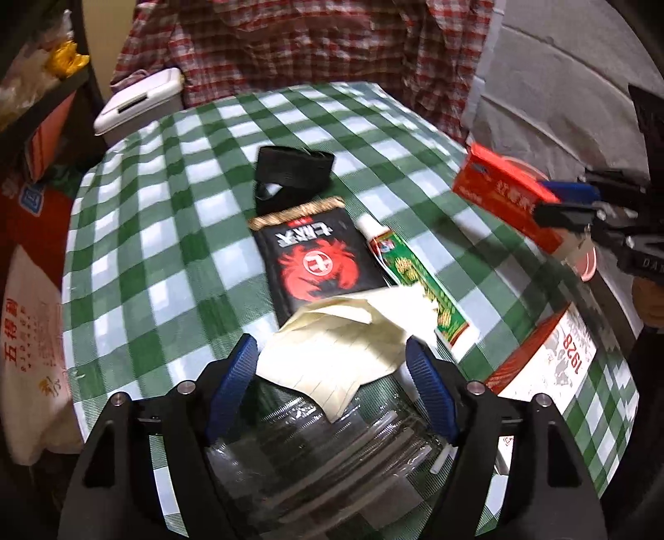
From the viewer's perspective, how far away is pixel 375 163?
0.738 feet

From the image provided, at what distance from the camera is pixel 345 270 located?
15.9 cm

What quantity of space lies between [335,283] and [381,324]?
0.040 metres

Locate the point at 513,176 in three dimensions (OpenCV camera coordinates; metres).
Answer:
(0.112, -0.058, 0.121)

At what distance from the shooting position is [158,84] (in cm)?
30.0

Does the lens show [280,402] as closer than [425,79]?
Yes

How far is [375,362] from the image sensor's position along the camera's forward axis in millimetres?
129

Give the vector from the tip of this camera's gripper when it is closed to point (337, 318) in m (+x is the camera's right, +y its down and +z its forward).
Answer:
(0.003, -0.010, -0.001)

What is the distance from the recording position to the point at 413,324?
0.404 ft

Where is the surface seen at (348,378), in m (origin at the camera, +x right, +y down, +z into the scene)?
(0.008, 0.056, 0.124)

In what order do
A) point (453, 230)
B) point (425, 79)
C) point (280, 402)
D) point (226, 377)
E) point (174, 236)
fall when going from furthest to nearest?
point (425, 79)
point (453, 230)
point (174, 236)
point (280, 402)
point (226, 377)

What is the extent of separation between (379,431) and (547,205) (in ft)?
0.544

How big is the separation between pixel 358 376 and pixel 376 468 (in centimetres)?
5.4

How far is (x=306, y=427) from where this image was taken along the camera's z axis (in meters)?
0.114

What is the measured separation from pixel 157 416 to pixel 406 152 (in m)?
0.284

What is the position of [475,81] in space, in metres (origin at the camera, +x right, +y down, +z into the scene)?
(0.314, -0.414, 0.377)

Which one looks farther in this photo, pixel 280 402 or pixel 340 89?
pixel 340 89

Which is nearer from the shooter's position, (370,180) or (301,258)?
(301,258)

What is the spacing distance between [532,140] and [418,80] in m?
0.284

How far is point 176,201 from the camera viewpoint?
184 mm

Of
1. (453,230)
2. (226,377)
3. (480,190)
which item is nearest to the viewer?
(226,377)

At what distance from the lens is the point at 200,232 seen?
169mm

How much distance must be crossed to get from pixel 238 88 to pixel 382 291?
0.692 metres

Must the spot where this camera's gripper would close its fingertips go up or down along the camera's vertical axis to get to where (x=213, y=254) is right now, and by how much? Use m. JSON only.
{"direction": "up", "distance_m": 0.046}

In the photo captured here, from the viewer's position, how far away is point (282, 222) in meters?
0.175

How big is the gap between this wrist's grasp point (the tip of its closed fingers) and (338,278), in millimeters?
39

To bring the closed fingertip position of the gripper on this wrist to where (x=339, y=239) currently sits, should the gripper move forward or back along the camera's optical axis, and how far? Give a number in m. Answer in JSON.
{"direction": "forward", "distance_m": 0.040}
